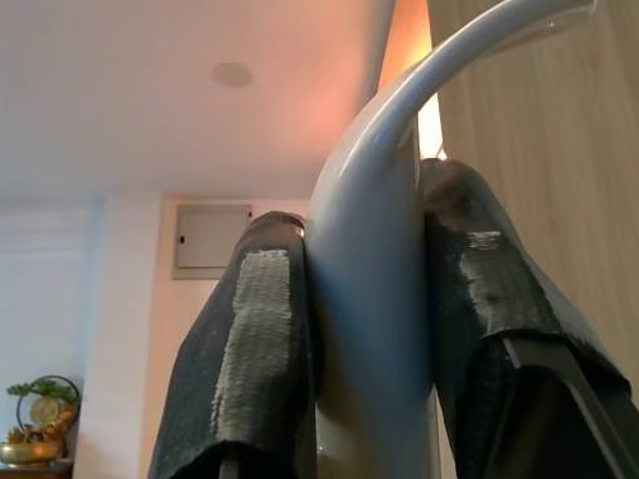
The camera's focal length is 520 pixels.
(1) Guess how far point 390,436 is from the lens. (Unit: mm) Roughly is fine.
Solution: roughly 79 mm
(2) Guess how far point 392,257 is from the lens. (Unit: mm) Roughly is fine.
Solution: roughly 74 mm
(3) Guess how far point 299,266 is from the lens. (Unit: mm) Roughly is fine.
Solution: roughly 73 mm
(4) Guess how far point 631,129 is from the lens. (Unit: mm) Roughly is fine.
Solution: roughly 942 mm
